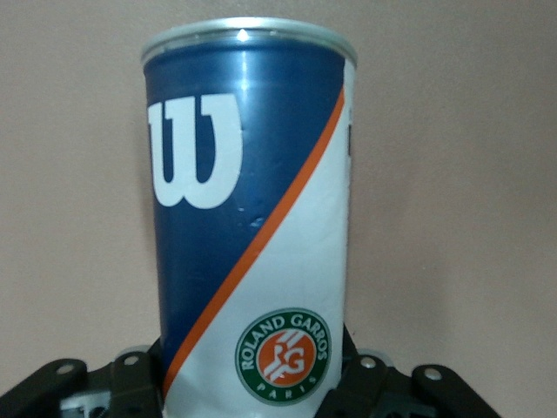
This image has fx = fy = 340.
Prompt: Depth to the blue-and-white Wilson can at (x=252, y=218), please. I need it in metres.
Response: 0.091 metres

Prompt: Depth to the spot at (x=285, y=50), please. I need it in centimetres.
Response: 8.6 centimetres

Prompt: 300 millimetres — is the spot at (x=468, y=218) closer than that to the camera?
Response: yes

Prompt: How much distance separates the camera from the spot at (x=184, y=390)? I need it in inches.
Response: 4.0 inches

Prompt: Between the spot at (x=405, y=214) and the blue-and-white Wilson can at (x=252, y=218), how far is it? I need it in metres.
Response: 0.103 metres

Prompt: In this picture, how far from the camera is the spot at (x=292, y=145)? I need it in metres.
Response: 0.091 metres

